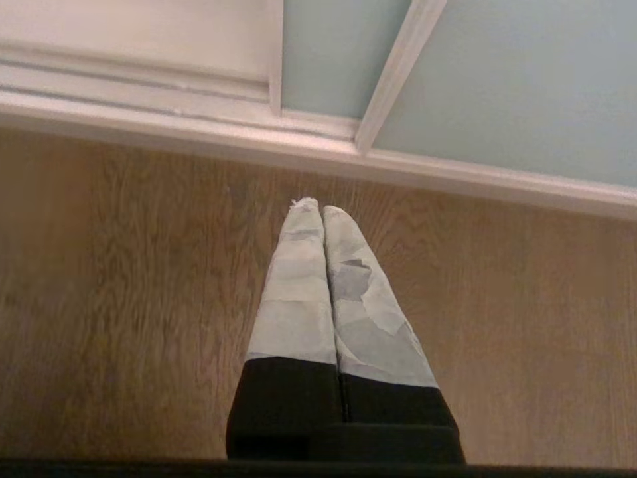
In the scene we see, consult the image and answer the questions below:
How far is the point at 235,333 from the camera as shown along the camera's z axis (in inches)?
23.75

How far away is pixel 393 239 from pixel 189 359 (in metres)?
0.35

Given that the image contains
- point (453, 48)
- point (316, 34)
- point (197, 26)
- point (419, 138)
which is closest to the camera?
point (453, 48)

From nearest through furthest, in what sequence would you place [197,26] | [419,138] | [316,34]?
[316,34], [419,138], [197,26]

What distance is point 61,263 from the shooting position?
59.1 centimetres

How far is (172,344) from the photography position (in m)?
0.59

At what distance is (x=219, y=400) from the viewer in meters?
0.58

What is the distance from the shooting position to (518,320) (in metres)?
0.66

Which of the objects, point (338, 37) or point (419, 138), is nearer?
point (338, 37)

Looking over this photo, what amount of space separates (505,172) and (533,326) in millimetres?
236

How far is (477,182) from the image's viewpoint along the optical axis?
0.63m

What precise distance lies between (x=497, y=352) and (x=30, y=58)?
0.80 metres

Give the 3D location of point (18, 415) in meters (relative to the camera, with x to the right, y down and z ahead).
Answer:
(-0.412, 0.243, 0.545)

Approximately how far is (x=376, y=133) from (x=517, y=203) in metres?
0.30

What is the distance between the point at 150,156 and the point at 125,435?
405 mm

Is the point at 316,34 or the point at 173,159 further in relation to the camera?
the point at 173,159

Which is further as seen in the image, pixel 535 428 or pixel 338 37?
pixel 535 428

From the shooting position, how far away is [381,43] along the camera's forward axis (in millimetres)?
438

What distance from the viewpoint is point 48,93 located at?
57.1 cm

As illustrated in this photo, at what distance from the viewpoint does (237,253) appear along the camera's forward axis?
62.6 centimetres

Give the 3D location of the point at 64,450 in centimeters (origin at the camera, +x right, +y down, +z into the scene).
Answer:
(-33.0, 27.5, 52.2)

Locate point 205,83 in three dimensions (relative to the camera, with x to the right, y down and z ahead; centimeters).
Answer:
(-16.3, -22.2, 59.9)

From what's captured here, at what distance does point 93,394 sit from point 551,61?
25.90 inches
